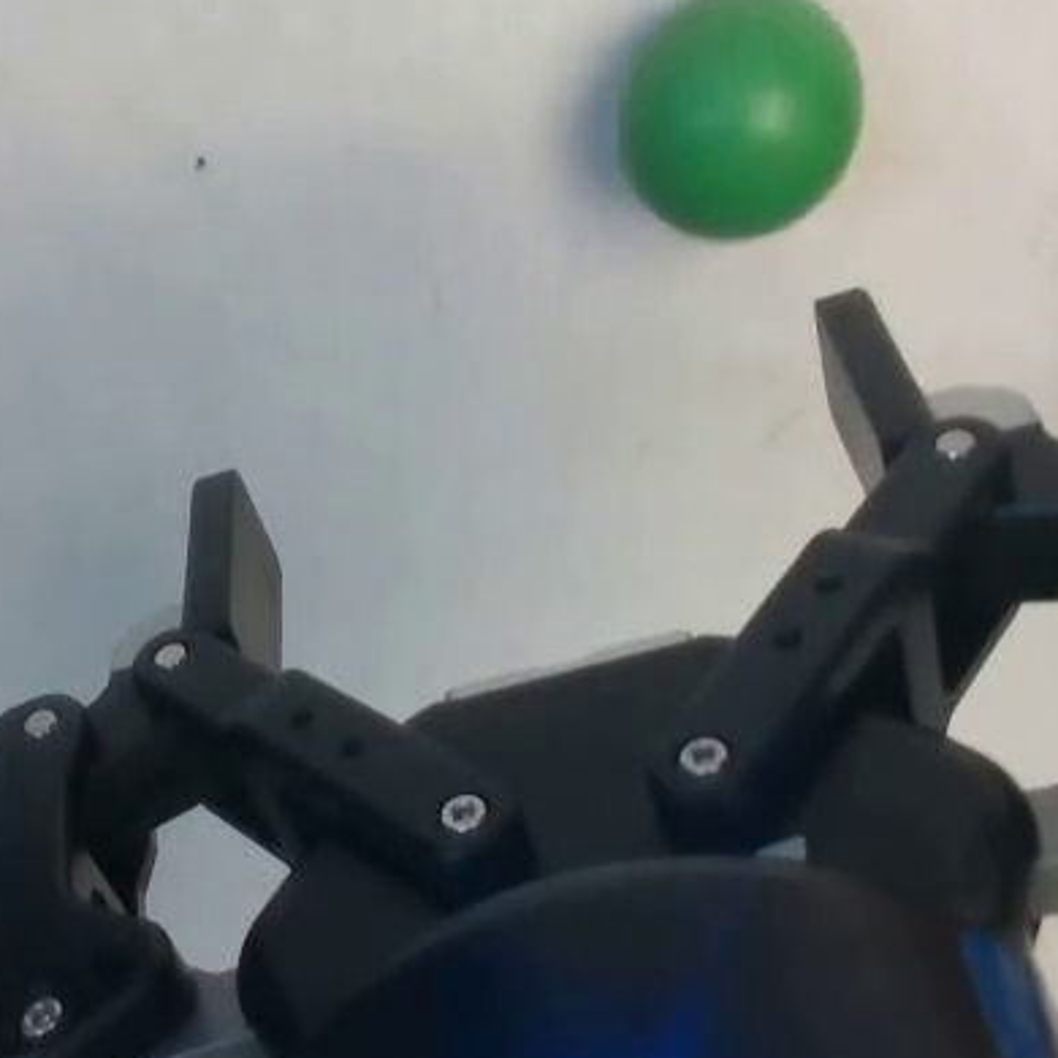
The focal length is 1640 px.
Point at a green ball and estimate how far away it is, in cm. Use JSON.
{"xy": [744, 109], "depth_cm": 28.5}
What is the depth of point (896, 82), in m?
0.319
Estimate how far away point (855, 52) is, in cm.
29.4
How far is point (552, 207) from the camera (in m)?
0.339
